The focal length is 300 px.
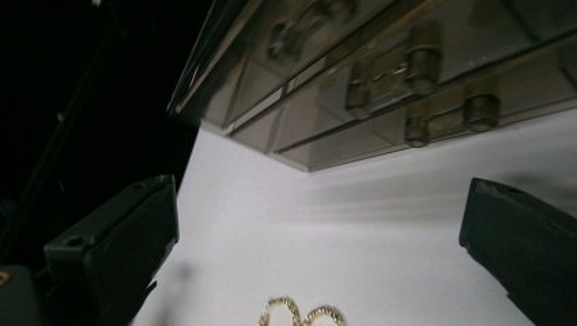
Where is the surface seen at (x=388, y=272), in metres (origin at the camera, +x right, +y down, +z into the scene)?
(0.045, 0.049, 0.132)

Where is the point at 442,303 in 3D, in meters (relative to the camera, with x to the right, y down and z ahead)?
(0.057, 0.051, 0.108)

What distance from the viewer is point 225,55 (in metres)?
0.110

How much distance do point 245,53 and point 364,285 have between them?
11.6 centimetres

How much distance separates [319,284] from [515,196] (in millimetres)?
122

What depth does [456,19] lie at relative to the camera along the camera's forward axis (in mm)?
73

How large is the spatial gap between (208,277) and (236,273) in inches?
2.66

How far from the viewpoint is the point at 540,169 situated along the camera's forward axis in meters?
0.096

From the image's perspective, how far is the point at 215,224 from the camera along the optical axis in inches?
13.80

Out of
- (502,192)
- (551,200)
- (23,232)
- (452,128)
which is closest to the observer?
(502,192)

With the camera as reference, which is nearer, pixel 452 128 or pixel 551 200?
pixel 551 200

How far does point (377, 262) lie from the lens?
13.8 cm

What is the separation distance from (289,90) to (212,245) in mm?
262

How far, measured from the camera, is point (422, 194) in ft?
0.428

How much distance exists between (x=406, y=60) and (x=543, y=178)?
6.0 centimetres

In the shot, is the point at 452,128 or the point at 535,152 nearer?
the point at 535,152

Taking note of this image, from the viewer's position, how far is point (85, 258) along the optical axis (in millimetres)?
55

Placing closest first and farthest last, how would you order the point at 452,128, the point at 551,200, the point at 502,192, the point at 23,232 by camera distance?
the point at 502,192 → the point at 551,200 → the point at 452,128 → the point at 23,232

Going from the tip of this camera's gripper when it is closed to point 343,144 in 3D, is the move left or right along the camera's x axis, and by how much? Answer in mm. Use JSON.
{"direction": "right", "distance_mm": 21}

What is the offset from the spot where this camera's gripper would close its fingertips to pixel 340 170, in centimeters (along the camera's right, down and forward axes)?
(2.4, -0.4, 7.3)

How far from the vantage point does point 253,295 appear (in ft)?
0.734

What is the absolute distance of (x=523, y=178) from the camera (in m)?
0.099

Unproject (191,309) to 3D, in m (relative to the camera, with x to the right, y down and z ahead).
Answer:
(-0.107, 0.162, 0.328)

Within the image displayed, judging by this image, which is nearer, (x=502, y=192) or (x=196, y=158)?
(x=502, y=192)

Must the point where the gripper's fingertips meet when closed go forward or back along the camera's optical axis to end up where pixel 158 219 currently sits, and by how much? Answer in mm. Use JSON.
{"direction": "back", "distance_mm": 33}

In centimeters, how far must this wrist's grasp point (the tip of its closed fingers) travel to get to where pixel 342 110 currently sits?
3.7
